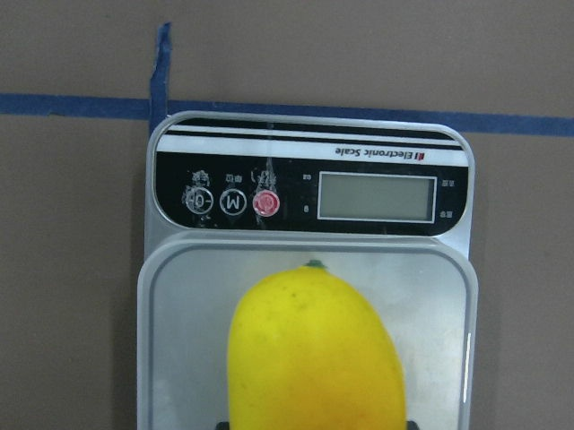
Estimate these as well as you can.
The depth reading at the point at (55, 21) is 18.9 cm.
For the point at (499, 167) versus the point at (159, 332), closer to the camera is the point at (159, 332).
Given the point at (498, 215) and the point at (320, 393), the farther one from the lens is the point at (498, 215).
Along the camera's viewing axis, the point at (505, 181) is 21.2 cm out.
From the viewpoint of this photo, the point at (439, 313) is 18.6 cm away.
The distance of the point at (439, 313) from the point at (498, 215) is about 6.6 cm.
